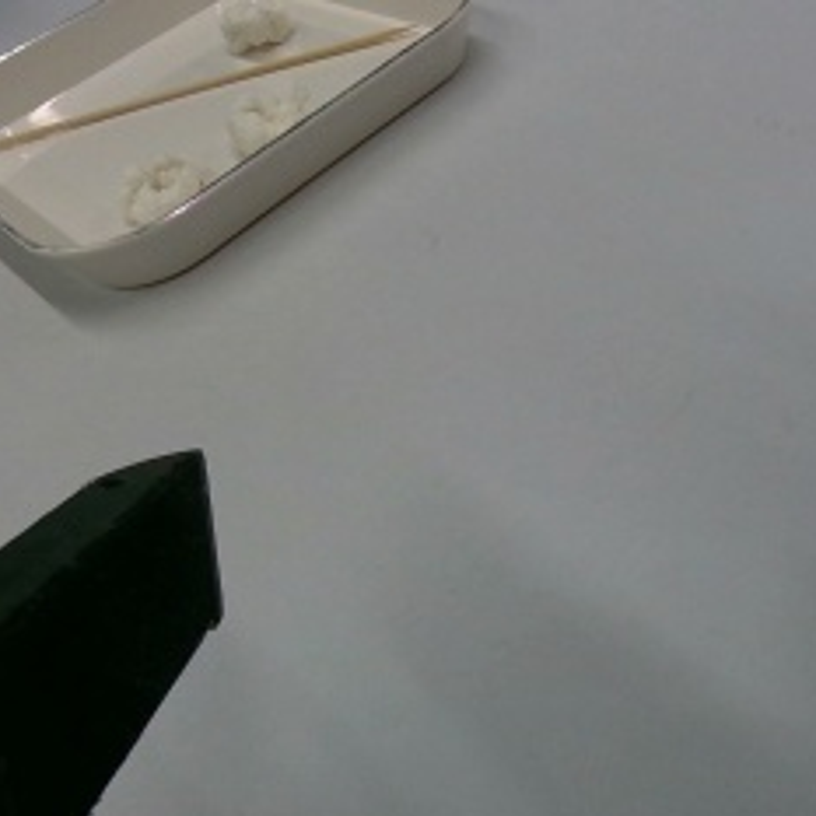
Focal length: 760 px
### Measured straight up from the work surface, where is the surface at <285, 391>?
It's 0.0 centimeters up.

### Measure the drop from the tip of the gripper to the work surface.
The tips are 2.0 centimeters up.

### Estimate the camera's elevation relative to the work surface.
The camera is at 11.2 centimeters.

